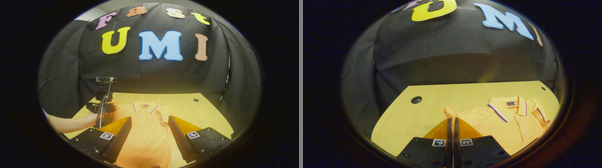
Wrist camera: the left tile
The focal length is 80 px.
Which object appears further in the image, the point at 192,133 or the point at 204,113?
the point at 204,113

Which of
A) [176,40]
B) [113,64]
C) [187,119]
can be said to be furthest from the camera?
[113,64]

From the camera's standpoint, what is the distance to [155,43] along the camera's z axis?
1.653 feet

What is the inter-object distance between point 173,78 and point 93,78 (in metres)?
0.819

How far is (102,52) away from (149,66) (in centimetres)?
49.1

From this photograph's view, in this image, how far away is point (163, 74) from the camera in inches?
24.35

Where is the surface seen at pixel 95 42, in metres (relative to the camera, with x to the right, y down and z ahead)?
(-0.581, -0.530, 0.493)

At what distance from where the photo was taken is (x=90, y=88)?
67.0 centimetres

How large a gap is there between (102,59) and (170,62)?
63.7cm

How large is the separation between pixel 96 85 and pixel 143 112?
0.612m

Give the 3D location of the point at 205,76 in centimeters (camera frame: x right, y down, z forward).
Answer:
(57.2, -11.7, 59.9)

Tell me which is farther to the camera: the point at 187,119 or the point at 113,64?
the point at 113,64

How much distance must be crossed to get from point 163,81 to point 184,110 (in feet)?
1.084

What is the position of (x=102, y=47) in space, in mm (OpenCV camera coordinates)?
(-465, -435, 524)

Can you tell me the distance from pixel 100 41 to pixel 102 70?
356 millimetres

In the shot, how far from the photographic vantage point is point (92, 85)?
0.658m

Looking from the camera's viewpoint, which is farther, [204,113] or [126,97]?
[126,97]

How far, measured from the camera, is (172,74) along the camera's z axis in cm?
61.4

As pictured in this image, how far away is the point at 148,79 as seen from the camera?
644 mm

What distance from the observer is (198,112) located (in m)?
0.431

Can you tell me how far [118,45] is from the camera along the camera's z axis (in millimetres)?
522

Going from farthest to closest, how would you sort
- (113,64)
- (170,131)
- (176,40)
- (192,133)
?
(113,64), (176,40), (170,131), (192,133)

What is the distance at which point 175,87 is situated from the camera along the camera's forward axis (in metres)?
0.673
